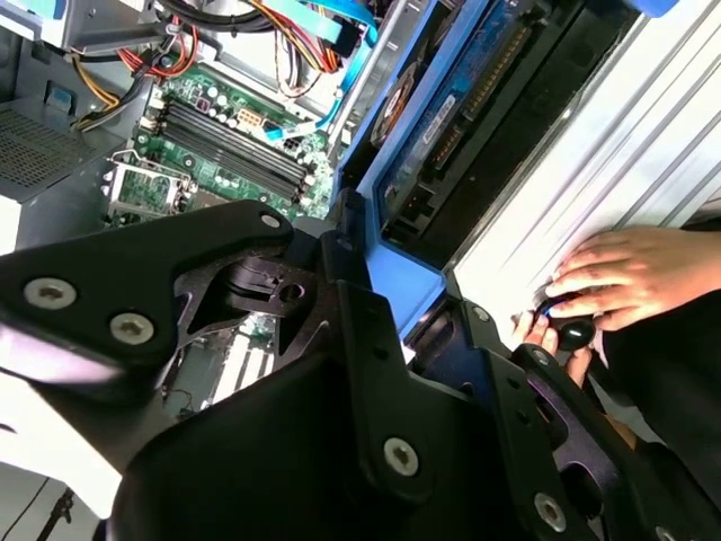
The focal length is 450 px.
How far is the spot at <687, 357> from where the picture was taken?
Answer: ~0.557 metres
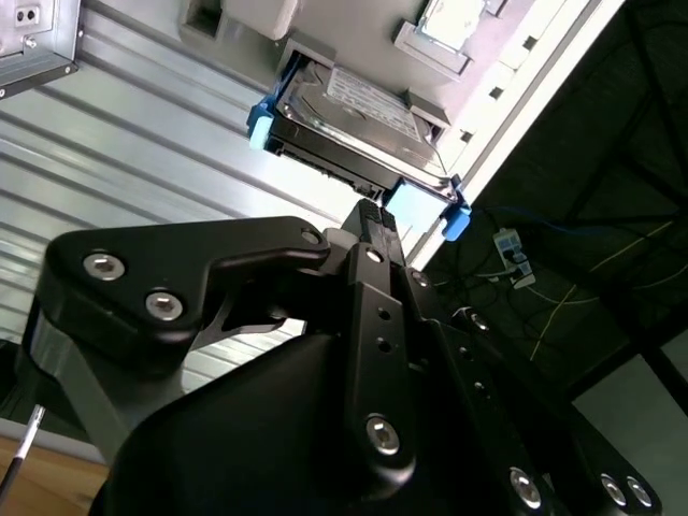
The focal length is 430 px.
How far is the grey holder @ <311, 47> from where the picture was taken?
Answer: ~0.281 metres
